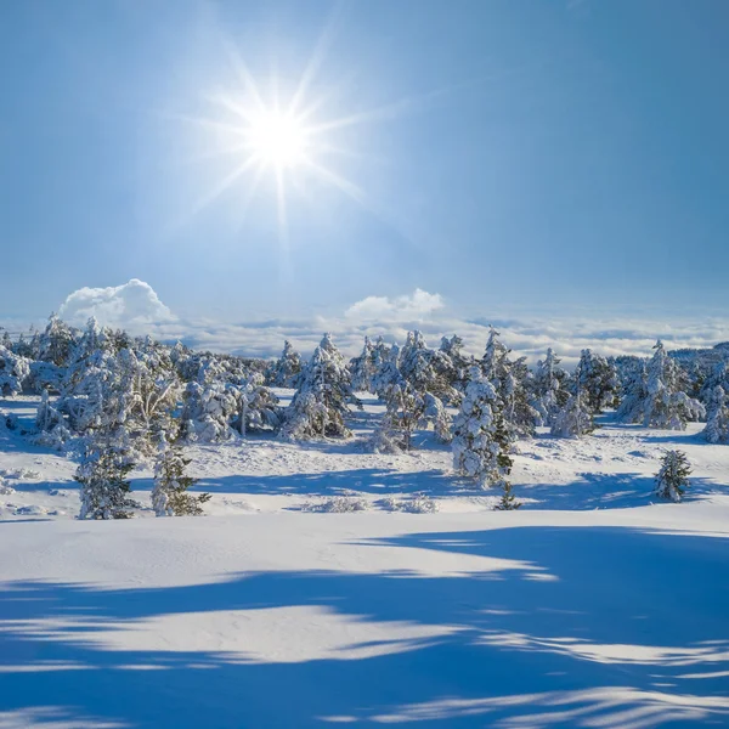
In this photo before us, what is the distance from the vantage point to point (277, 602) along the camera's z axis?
507 centimetres

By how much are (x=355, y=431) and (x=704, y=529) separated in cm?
2817

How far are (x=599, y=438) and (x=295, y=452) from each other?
2622 cm

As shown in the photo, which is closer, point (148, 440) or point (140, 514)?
point (140, 514)

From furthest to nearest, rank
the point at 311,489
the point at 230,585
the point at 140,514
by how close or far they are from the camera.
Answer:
the point at 311,489 > the point at 140,514 > the point at 230,585

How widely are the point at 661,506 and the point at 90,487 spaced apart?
17201mm

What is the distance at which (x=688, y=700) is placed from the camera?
3.93 metres

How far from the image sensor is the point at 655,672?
4340 millimetres

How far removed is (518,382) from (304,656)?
38.6 meters

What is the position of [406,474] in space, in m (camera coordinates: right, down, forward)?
(2.30, 6.04, 27.48)

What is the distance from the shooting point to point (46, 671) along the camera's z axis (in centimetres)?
364

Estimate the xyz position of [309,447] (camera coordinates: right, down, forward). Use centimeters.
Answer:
(-359, 540, 3244)

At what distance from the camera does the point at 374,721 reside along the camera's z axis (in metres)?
3.37

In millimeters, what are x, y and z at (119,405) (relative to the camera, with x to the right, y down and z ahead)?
(-13972, 2323, 28531)

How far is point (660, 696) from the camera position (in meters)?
3.88

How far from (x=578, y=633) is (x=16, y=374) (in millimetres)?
43513

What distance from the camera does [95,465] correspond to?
15.7 meters

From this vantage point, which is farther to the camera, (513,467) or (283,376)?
(283,376)

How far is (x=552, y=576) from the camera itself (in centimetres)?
671

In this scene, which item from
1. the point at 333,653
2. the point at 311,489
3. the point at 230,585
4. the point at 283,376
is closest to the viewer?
the point at 333,653

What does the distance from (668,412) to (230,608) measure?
2123 inches

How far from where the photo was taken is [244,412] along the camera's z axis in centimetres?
3412

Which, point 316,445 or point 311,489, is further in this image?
point 316,445
